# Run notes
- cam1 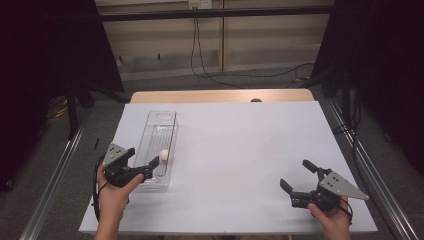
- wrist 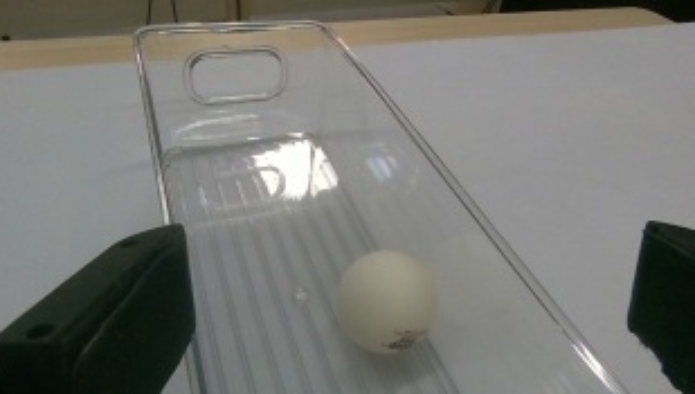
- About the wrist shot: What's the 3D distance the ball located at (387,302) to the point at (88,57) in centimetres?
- 36.1 cm
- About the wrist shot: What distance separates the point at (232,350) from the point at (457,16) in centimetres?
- 48.0 cm
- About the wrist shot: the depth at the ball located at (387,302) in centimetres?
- 18.0 cm
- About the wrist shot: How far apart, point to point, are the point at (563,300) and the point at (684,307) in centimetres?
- 17.1 cm
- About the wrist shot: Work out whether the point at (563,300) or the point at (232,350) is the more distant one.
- the point at (563,300)
